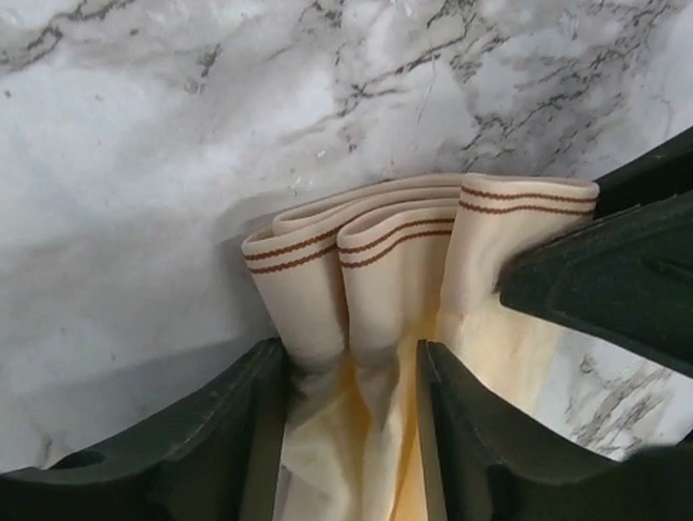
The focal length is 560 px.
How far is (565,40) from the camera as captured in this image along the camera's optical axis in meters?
0.194

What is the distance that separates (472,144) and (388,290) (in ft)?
0.222

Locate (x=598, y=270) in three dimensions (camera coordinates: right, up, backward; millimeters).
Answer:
(62, -2, -135)

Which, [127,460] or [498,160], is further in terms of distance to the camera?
[498,160]

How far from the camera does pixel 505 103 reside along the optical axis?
0.184 m

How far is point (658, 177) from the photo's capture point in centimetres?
15.0

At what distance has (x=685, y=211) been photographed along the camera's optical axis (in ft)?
0.399

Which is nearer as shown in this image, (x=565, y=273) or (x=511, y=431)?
(x=511, y=431)

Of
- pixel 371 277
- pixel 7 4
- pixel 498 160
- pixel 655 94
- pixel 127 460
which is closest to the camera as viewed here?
pixel 127 460

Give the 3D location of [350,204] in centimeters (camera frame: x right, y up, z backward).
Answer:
(0.1, 1.4, -14.6)

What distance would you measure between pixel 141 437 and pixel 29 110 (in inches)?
2.70

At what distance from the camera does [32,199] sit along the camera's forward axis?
115mm

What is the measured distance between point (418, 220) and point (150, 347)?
0.239 ft

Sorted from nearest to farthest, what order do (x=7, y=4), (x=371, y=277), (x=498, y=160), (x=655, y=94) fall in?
(x=7, y=4)
(x=371, y=277)
(x=498, y=160)
(x=655, y=94)

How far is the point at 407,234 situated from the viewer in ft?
0.465

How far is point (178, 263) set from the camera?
13.5 cm

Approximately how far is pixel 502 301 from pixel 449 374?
0.142 ft

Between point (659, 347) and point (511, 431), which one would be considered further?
point (659, 347)

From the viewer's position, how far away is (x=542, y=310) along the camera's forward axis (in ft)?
0.471

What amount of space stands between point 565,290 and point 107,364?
0.113 meters

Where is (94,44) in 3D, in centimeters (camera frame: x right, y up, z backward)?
(-5.0, 4.3, -11.5)

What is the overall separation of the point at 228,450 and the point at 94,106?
0.247 feet

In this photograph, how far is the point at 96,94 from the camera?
11.7 centimetres
